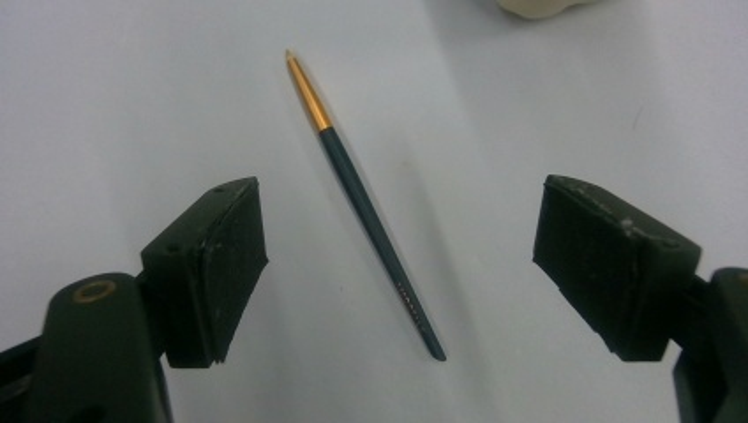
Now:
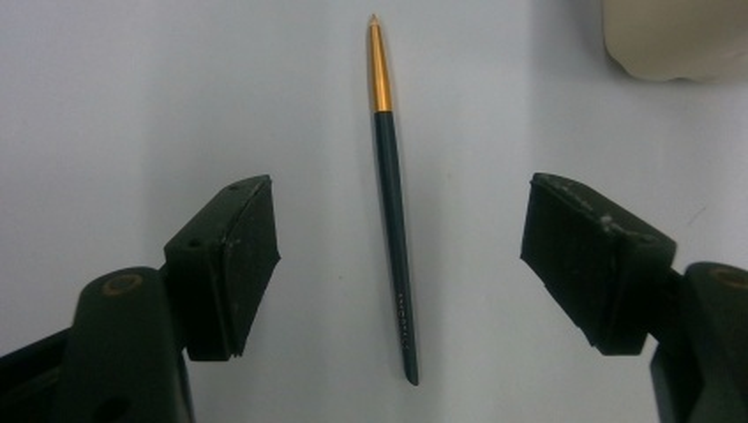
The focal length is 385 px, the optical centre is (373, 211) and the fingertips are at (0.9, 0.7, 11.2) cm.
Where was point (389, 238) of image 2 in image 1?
[371, 238]
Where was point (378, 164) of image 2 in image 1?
[338, 177]
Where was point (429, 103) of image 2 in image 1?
[363, 107]
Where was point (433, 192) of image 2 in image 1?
[395, 183]
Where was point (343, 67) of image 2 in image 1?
[277, 104]
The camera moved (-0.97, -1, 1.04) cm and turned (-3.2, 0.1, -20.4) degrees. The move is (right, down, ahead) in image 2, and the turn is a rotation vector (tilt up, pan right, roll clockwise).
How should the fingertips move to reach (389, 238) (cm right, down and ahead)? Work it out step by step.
Same point in image 1: (371, 238)
Lens distortion: small
Without the rotation = (371, 238) rotated by (3.2, -0.1, 20.4) degrees = (365, 214)
Disparity in x = 365 - 389 = -24 px
Pixels from centre = 365 - 373 = -8 px
Depth = (focal length × move right - pixels from centre × move ahead) / disparity = (385 × (-0.97) - (-8) × 1.04) / (-24) = (-373.45 - (-8.32)) / (-24) = -365.13 / (-24) = 15.2 cm
Right of the camera = (x - centre x) × depth / focal length = (389 - 373) × 15.2 / 385 = 0.6 cm
Down from the camera = (y - centre y) × depth / focal length = (238 - 211) × 15.2 / 385 = 1.1 cm
From the fingertips = (right, down, depth) - fingertips = (0.6, 1.1, 15.2) - (0.9, 0.7, 11.2) = (-0.3, 0.4, 4.0) cm
Is that point where the fingertips would close? no
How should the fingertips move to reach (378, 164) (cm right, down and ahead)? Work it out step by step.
Same point in image 1: (338, 177)
Lens distortion: small
Without the rotation = (338, 177) rotated by (3.2, -0.1, 20.4) degrees = (355, 145)
Disparity in x = 355 - 378 = -23 px
Pixels from centre = 355 - 373 = -18 px
Depth = (focal length × move right - pixels from centre × move ahead) / disparity = (385 × (-0.97) - (-18) × 1.04) / (-23) = (-373.45 - (-18.72)) / (-23) = -354.73 / (-23) = 15.4 cm
Right of the camera = (x - centre x) × depth / focal length = (378 - 373) × 15.4 / 385 = 0.2 cm
Down from the camera = (y - centre y) × depth / focal length = (164 - 211) × 15.4 / 385 = -1.9 cm
From the fingertips = (right, down, depth) - fingertips = (0.2, -1.9, 15.4) - (0.9, 0.7, 11.2) = (-0.7, -2.6, 4.2) cm
Is that point where the fingertips would close? no
